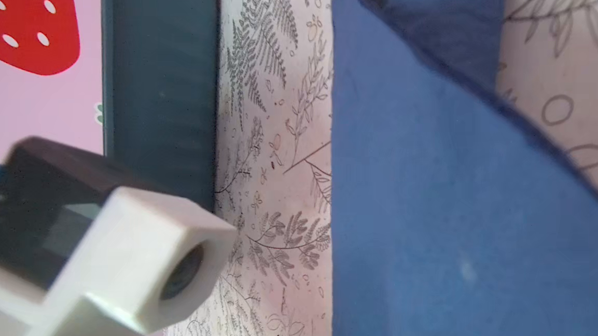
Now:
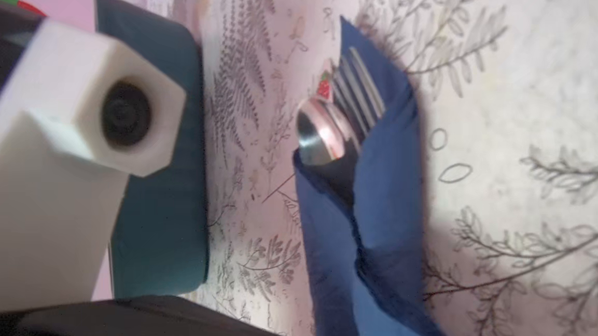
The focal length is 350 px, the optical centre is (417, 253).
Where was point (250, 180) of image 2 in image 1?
[271, 145]
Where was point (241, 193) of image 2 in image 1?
[259, 159]
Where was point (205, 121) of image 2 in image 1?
[219, 76]
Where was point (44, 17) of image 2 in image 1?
moved
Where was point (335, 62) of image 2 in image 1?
hidden
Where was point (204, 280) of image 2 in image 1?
hidden
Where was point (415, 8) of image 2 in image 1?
out of view
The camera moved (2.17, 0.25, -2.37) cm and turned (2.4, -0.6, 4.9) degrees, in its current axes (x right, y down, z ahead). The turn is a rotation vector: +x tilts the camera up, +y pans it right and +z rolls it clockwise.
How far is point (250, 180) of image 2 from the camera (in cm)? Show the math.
Same point in image 1: (271, 145)
Lens distortion: small, but non-square pixels can throw off triangulation
Estimated depth ≈ 22.0 cm
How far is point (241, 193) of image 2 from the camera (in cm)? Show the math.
Same point in image 1: (259, 159)
Lens distortion: small, but non-square pixels can throw off triangulation
Estimated depth ≈ 23.2 cm
